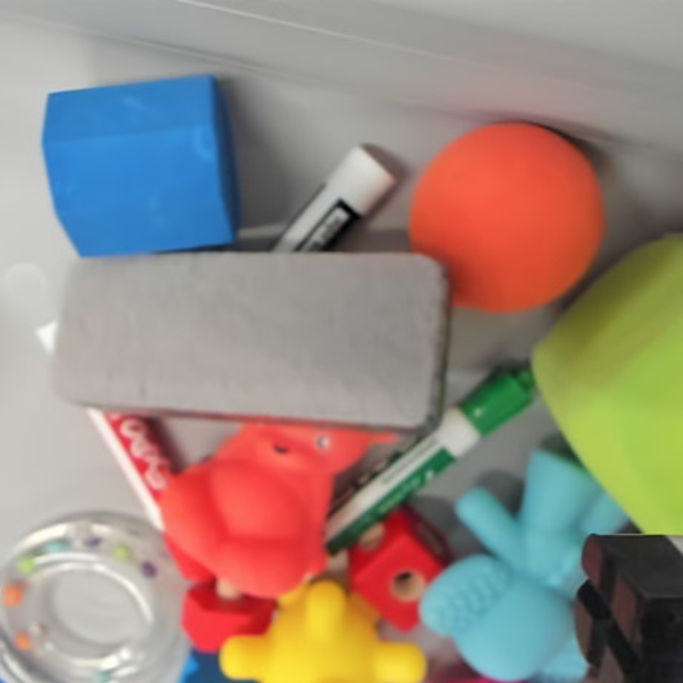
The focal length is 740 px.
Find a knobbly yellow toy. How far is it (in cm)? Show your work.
Pixel: (321, 652)
Endpoints: (226, 642), (390, 642)
Size in the image = 390 − 226 = 164 px
Real size ≈ 6.2 cm
Distance = focal length × real size ÷ size in the image = 740 × 6.2 ÷ 164 = 28.0 cm
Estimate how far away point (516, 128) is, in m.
0.229
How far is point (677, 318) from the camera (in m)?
0.206
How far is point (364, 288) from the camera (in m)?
0.220
